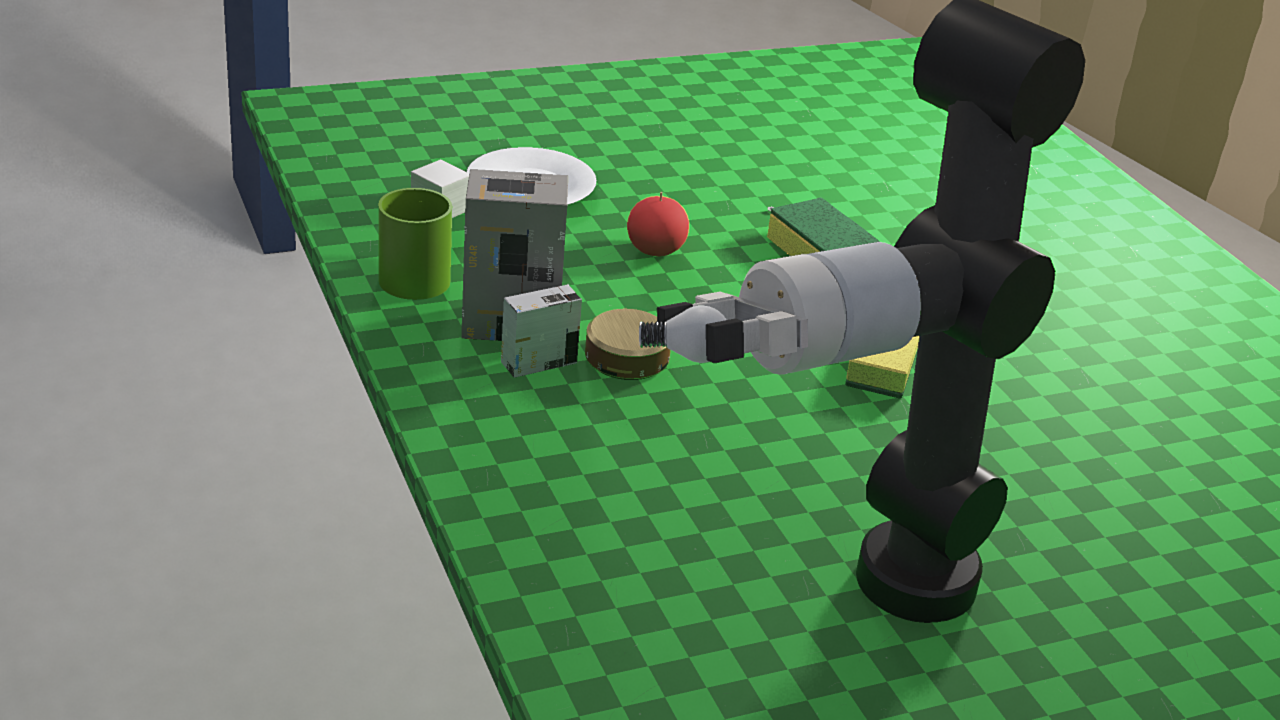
In this picture, how far from the camera is the sponge @ column 814, row 228 in feet?
About 6.1 ft.
Depth check: is the box @ column 540, row 330 in front of the bulb @ column 681, row 332 from the camera's point of view? Answer yes or no.
No.
distance from camera to the can @ column 622, row 346 in feet?
About 5.4 ft.
